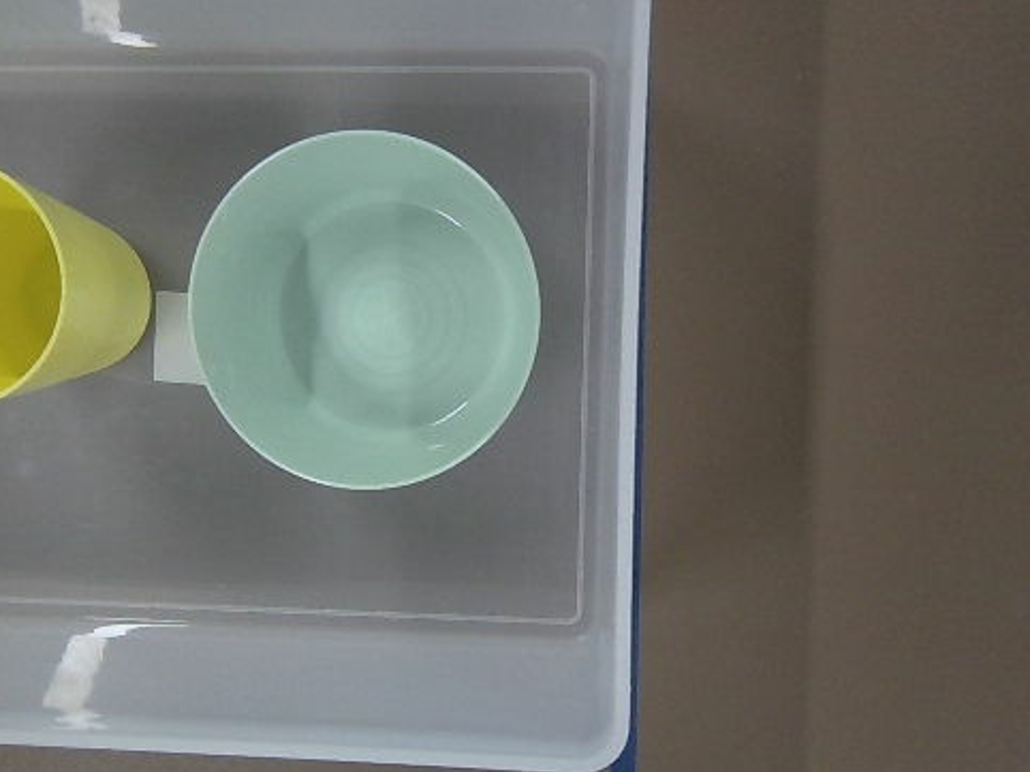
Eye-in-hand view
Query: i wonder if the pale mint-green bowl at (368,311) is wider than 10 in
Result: no
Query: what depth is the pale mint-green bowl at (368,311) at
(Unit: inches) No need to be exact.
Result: 15 in
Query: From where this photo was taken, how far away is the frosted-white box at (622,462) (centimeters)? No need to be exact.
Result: 28 cm
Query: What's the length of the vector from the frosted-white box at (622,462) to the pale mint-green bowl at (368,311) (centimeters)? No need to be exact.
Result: 15 cm
